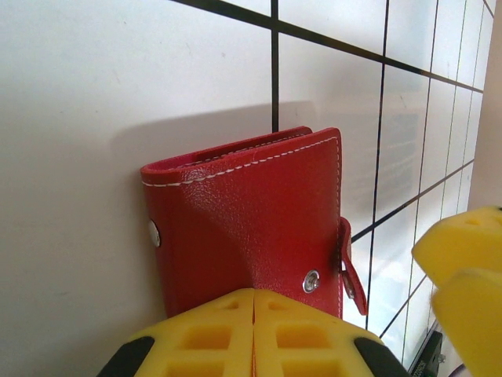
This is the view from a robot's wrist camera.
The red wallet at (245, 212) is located 2.9 centimeters from the end effector's fingertips.
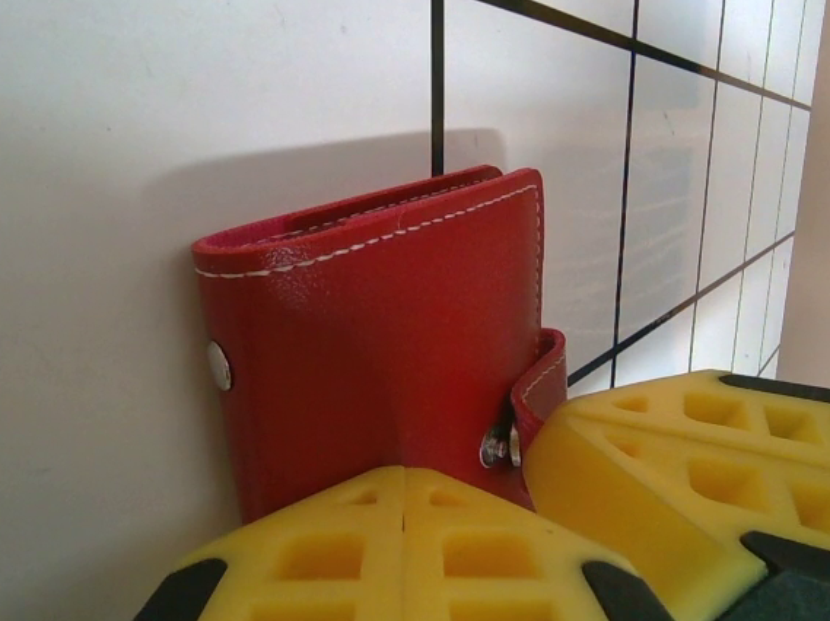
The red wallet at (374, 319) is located 3.1 centimeters from the end effector's fingertips.
